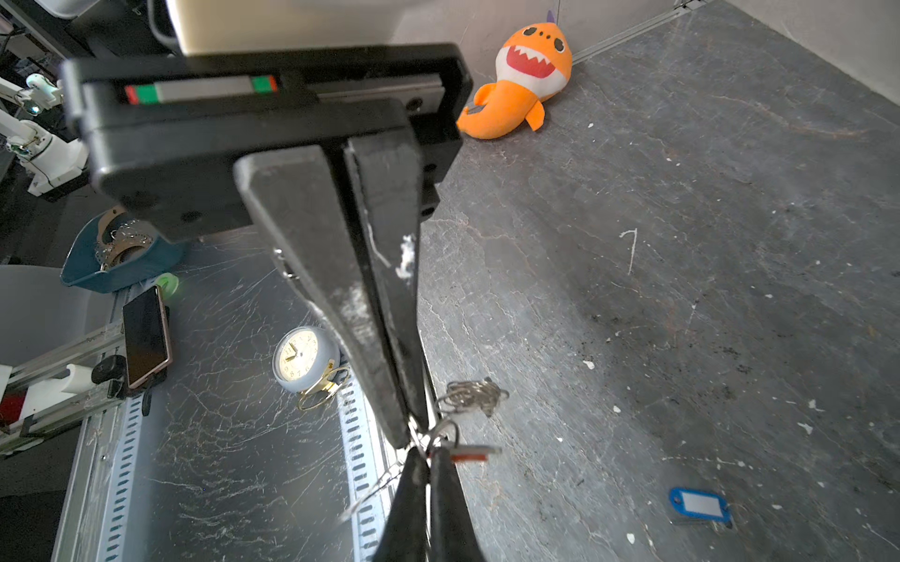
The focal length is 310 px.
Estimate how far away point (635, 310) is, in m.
0.396
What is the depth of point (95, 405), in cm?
51.4
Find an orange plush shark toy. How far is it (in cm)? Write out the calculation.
Position in the image: (536, 55)
Edge pixels: (496, 65), (549, 98)
Size in pixels = sqrt((549 - 496)^2 + (98 - 65)^2) = 62 px
True size: about 10.6 cm
Depth = focal length * true size / size in pixels = 310 * 10.6 / 62 = 53.0 cm
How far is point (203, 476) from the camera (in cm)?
43.9
